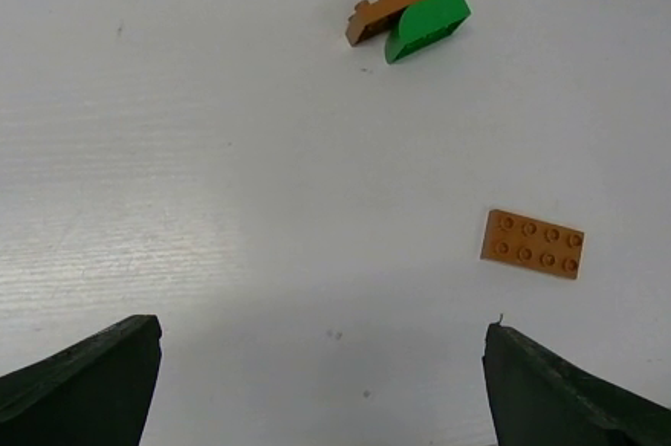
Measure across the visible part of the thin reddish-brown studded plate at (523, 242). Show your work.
True span ~ 3.0 cm
Opposite edges: (528, 267), (539, 220)
Span in pixels = sqrt((539 - 528)**2 + (267 - 220)**2) = 48 px
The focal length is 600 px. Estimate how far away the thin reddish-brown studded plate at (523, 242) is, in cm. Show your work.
Depth = focal length * true span / span in pixels = 600 * 3.0 / 48 = 37.5 cm
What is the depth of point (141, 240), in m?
0.334
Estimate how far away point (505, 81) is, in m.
0.384
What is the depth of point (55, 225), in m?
0.325
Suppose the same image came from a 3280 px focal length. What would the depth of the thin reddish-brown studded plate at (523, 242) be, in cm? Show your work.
Depth = focal length * true span / span in pixels = 3280 * 3.0 / 48 = 205.0 cm
